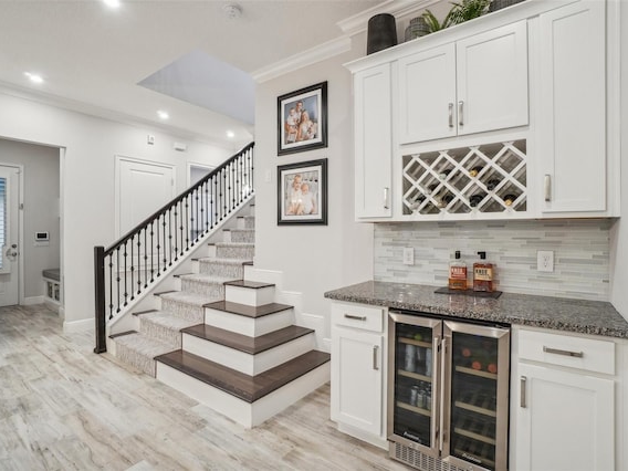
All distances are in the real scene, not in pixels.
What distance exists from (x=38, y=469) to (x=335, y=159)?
293 centimetres

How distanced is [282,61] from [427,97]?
1.87 meters

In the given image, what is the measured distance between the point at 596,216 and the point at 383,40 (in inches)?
66.9

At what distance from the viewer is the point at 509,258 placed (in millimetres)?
2097

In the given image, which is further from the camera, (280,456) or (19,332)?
(19,332)

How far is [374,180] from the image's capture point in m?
2.35

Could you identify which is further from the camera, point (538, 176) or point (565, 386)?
point (538, 176)

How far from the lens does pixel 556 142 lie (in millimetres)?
1718

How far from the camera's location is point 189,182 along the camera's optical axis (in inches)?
235

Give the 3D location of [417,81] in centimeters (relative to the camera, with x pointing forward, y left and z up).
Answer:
(214, -66, 98)

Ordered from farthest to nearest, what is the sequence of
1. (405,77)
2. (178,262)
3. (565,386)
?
(178,262) → (405,77) → (565,386)

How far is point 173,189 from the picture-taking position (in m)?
5.63

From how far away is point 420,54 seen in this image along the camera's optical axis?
213cm

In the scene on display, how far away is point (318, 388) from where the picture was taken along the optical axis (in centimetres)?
288

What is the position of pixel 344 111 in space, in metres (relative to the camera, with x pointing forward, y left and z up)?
(3.03, -0.28, 1.12)

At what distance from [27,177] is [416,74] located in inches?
275

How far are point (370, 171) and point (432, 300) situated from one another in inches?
38.3

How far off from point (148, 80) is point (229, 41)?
5.21 ft

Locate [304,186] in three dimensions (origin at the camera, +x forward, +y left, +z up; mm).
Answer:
(3305, 91, 483)

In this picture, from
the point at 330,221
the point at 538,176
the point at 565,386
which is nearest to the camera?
the point at 565,386

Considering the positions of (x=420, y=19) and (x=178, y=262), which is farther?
(x=178, y=262)

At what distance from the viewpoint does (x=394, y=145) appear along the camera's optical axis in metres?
2.26

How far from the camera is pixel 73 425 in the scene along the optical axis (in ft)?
7.61
